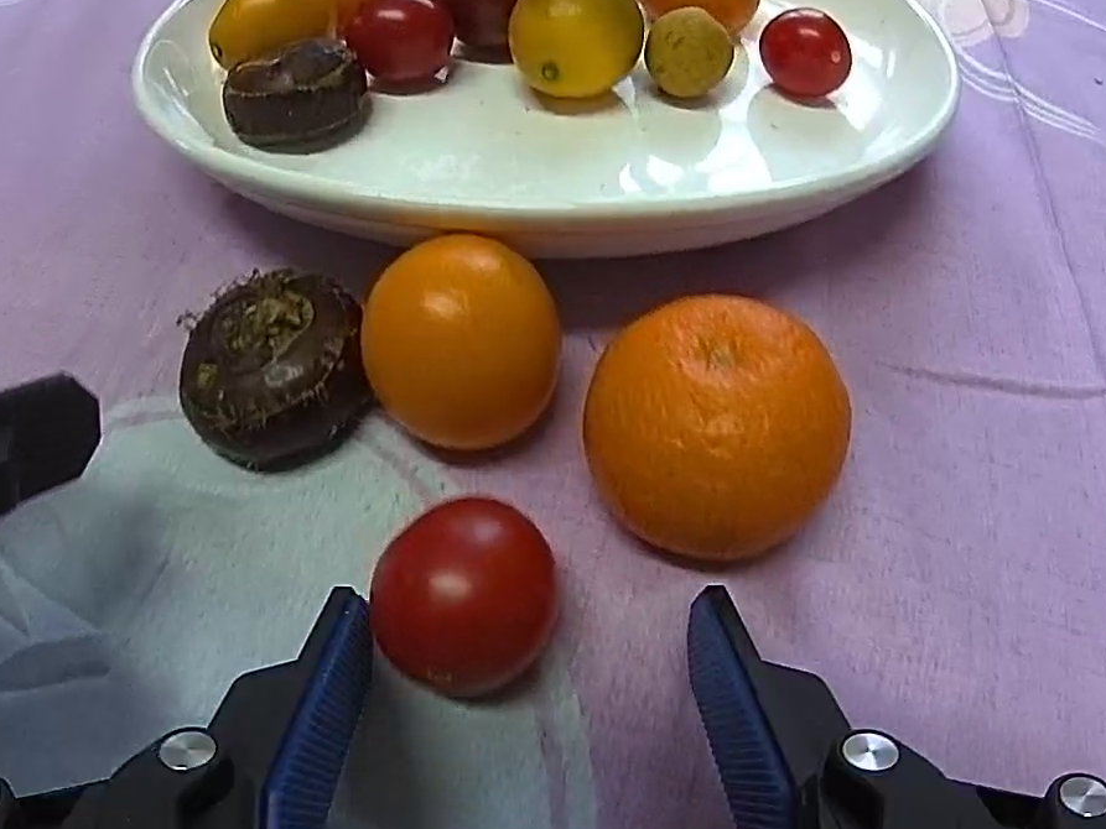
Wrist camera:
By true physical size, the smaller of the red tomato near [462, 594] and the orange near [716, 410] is the red tomato.
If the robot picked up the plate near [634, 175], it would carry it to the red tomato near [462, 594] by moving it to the left in the frame.
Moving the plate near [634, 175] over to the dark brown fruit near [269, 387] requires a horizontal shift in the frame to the left.
